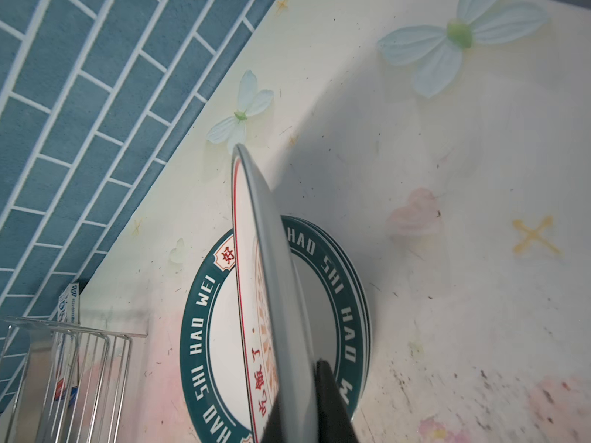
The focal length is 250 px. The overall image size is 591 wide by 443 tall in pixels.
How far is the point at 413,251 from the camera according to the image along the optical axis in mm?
176

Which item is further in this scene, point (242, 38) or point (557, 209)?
point (242, 38)

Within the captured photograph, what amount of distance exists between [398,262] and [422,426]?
0.097 m

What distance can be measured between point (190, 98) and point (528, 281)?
1.496 feet

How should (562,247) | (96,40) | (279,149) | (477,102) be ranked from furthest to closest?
(96,40) → (279,149) → (477,102) → (562,247)

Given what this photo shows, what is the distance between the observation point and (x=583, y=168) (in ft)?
0.449

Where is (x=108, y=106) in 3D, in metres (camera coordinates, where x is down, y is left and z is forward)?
(-0.148, 0.257, 0.362)

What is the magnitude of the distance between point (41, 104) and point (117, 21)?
0.440 feet

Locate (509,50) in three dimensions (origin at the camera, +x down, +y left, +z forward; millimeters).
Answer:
(-112, -150, 173)

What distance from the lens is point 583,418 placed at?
113 mm

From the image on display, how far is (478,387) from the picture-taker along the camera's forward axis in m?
0.138

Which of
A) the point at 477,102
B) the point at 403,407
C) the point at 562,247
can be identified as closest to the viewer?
the point at 562,247

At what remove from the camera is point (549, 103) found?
15.3 centimetres

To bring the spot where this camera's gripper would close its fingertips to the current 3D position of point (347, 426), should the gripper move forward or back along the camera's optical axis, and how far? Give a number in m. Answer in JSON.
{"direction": "back", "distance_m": 0.031}

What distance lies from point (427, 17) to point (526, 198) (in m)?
0.166

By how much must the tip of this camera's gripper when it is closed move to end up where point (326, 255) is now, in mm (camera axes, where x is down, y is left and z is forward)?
(-32, -19, 75)

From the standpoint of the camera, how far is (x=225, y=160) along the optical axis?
330 millimetres

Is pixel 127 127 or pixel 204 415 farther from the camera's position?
pixel 127 127

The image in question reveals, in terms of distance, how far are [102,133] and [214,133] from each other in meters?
0.168

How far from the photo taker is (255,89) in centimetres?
32.8

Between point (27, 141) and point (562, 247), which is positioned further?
point (27, 141)

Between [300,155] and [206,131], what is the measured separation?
0.608 feet

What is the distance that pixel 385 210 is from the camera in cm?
19.5

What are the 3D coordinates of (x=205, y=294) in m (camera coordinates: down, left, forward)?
(0.065, 0.084, 0.234)

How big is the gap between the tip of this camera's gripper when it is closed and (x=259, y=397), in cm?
8.6

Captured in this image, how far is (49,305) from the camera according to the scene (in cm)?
51.5

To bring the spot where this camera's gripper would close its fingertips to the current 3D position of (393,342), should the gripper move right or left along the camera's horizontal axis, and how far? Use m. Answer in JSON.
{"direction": "right", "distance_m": 0.066}
